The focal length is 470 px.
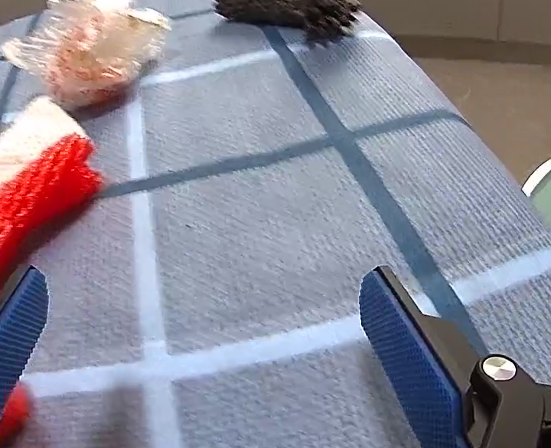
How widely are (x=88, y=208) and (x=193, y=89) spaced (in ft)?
0.36

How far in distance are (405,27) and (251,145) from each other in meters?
1.05

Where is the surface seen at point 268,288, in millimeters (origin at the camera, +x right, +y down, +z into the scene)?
(-2, 25, 180)

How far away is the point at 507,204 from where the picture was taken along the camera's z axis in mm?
192

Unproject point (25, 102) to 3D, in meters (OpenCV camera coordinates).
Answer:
(-0.180, -0.085, 0.299)

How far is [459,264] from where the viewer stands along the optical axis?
0.17 m

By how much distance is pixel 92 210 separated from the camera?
220mm

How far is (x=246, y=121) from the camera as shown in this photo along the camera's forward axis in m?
0.26

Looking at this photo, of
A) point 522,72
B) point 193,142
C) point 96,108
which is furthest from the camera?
point 522,72

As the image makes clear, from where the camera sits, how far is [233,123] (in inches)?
10.05

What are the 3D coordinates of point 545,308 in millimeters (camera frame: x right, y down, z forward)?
(101, 35, 155)

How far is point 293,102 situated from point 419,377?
20.1 centimetres

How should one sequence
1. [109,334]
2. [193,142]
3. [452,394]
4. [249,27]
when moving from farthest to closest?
1. [249,27]
2. [193,142]
3. [109,334]
4. [452,394]

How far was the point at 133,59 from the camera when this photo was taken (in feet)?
0.94

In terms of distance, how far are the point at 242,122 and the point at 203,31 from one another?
13.0 centimetres

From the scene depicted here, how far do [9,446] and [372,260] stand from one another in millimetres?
152

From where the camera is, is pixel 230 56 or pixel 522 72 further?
pixel 522 72

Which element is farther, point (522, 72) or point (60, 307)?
point (522, 72)

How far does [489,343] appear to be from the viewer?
0.15 m

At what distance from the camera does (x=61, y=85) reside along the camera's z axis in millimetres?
254

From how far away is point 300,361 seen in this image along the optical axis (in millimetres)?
157

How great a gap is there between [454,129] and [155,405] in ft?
0.63

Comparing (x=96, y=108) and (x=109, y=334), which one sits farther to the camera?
(x=96, y=108)
